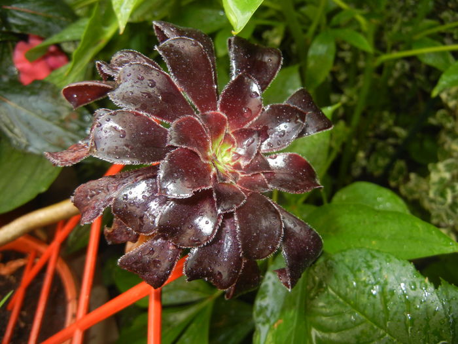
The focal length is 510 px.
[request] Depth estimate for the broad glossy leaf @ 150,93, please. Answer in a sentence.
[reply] The camera sees the broad glossy leaf @ 150,93 at a depth of 0.241 m.
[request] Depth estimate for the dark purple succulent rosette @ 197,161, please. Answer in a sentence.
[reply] The camera sees the dark purple succulent rosette @ 197,161 at a depth of 0.237 m.
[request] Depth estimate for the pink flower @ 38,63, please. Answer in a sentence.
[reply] The camera sees the pink flower @ 38,63 at a depth of 0.410 m.
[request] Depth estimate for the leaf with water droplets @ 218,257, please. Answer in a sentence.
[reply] The camera sees the leaf with water droplets @ 218,257 at a depth of 0.245 m.
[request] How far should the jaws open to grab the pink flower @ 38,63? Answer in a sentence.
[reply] Measured across, the pink flower @ 38,63 comes to 0.036 m.
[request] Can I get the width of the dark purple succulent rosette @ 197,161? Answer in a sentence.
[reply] Width-wise, the dark purple succulent rosette @ 197,161 comes in at 0.137 m.
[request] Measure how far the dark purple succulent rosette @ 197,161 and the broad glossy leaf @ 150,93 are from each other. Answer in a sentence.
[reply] The actual distance between the dark purple succulent rosette @ 197,161 and the broad glossy leaf @ 150,93 is close to 0.040 m.
